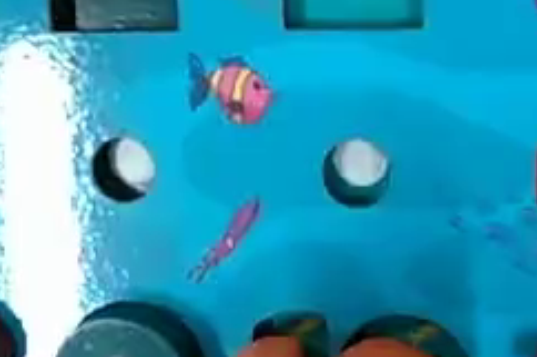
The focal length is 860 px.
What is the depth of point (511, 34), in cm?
14.9
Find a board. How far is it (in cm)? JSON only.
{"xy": [489, 118], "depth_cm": 15.2}
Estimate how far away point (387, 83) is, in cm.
15.3
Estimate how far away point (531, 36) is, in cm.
14.9
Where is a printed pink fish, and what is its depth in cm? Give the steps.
Location: (242, 92)
Edge pixels: (192, 88), (272, 92)
Size in pixels = sqrt((272 - 192)**2 + (92 - 88)**2) = 80 px
True size ~ 1.5 cm
Depth = focal length * true size / size in pixels = 860 * 1.5 / 80 = 16.1 cm
